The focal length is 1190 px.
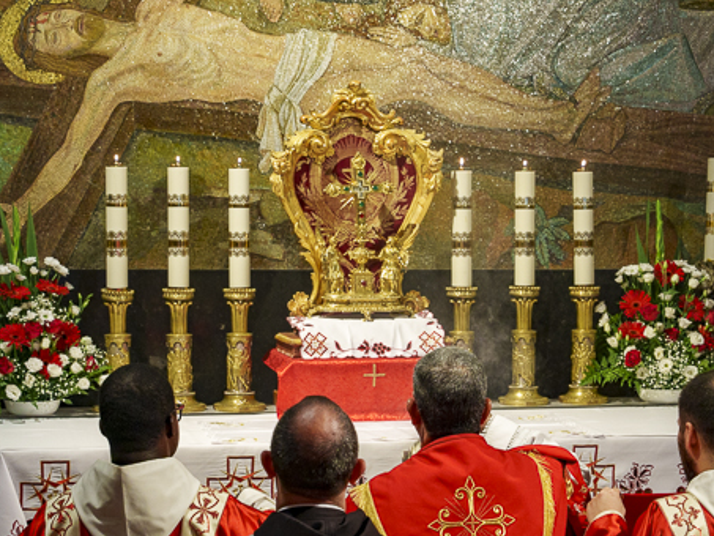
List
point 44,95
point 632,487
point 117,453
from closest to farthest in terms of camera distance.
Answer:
point 117,453 < point 632,487 < point 44,95

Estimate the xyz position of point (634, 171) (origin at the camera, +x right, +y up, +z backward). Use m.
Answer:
(1.83, 0.64, -7.82)

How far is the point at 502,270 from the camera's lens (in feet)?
25.2

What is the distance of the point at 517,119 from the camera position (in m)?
7.68

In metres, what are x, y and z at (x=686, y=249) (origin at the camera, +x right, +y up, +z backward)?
(2.19, 0.12, -7.89)

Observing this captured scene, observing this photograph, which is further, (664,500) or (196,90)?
(196,90)

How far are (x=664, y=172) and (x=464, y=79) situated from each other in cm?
148

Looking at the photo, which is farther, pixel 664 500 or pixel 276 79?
pixel 276 79

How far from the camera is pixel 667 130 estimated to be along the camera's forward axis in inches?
309

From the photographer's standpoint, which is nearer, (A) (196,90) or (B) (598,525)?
(B) (598,525)

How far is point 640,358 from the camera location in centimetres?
708

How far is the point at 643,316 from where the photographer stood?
711 centimetres

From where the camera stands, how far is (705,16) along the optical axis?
788 cm

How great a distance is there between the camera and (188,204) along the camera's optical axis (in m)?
6.93

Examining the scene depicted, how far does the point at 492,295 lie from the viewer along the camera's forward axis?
766 cm

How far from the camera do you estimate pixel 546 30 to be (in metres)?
7.70

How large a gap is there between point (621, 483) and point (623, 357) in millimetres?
1288

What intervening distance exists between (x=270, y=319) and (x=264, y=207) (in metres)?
0.70

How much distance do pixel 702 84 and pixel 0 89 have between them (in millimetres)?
4450

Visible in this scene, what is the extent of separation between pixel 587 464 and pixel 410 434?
896 millimetres

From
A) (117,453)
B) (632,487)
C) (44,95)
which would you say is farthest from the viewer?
(44,95)

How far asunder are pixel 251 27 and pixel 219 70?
33 cm

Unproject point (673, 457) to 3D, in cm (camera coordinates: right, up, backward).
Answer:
(163, -98, -605)
